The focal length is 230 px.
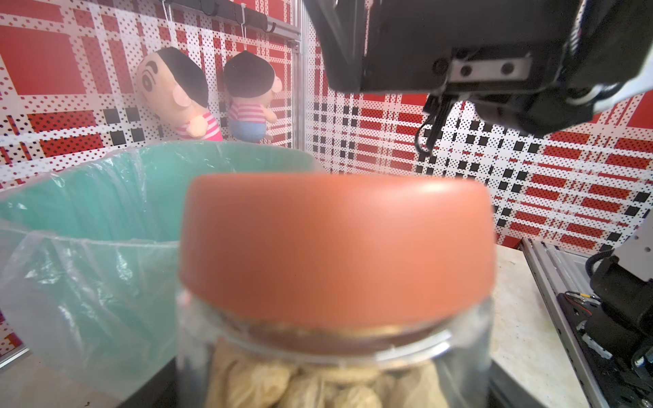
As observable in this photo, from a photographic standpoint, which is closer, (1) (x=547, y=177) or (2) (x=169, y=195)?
(2) (x=169, y=195)

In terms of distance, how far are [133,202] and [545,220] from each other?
85.6 cm

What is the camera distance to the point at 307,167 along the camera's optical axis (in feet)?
0.99

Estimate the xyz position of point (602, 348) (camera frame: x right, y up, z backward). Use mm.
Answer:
(421, -213, -354)

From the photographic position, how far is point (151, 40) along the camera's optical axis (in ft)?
1.31

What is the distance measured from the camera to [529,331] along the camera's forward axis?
39.7 centimetres

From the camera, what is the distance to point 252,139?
54.9 centimetres

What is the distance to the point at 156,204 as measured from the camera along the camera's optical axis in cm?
27.2

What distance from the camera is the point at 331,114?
0.77 m

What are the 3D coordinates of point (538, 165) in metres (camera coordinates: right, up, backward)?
(0.518, 0.085, -0.568)

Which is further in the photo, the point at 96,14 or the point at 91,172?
the point at 96,14

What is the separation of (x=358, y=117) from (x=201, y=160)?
534 millimetres

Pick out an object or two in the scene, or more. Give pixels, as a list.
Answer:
- lid (335,243)

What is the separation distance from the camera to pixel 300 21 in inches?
26.95

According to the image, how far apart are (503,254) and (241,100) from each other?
71.8cm

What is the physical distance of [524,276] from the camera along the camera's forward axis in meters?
0.51

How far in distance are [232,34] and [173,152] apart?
1.254ft

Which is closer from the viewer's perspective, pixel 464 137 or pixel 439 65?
pixel 439 65
